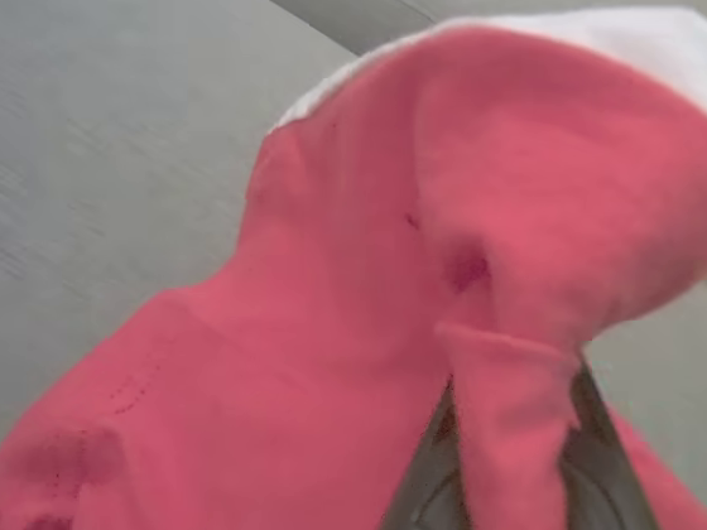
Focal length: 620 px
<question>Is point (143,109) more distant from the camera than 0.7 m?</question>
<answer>no</answer>
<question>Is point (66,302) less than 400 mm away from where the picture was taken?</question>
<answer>yes</answer>
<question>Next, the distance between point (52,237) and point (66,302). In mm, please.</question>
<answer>Close to 26 mm.</answer>
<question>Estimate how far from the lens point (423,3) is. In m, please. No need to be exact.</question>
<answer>It's about 0.48 m away.</answer>
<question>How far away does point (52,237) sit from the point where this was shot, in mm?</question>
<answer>It's 227 mm away.</answer>
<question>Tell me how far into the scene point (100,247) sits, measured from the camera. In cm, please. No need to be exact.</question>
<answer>The depth is 23 cm.</answer>
